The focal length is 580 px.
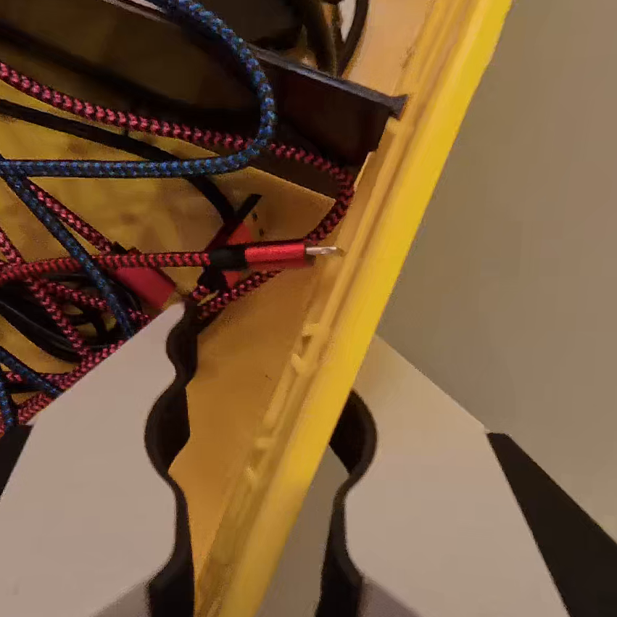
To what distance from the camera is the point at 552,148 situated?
0.617 feet

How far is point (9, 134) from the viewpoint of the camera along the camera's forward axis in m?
0.178

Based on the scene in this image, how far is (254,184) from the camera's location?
0.178m

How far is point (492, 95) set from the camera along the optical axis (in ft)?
0.624

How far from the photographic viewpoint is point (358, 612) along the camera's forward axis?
0.069 metres

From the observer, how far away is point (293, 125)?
0.136 m

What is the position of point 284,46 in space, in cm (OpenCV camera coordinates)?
(-0.8, -7.2, 17.2)

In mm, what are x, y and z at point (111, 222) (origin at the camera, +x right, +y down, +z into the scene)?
(-62, -26, 181)

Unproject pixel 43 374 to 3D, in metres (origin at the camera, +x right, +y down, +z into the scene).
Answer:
(-0.079, 0.020, 0.166)

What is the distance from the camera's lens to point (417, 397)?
0.102 m

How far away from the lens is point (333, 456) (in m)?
0.182

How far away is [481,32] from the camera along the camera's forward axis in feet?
0.309
